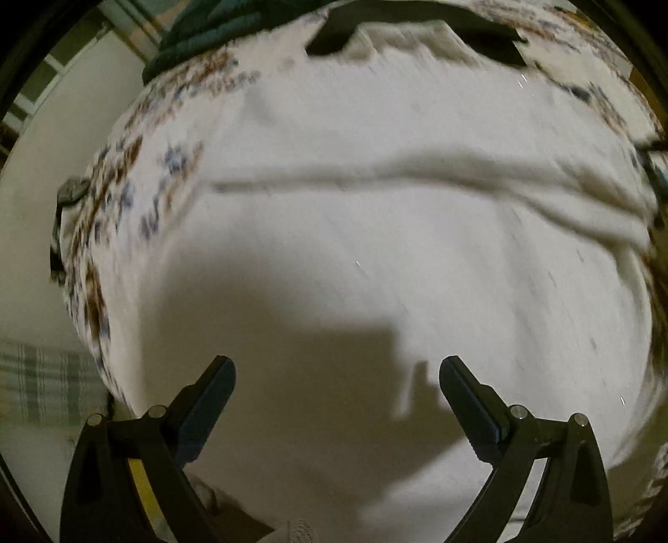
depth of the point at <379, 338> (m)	0.16
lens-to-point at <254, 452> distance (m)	0.16
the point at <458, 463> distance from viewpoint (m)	0.12
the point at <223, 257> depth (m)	0.21
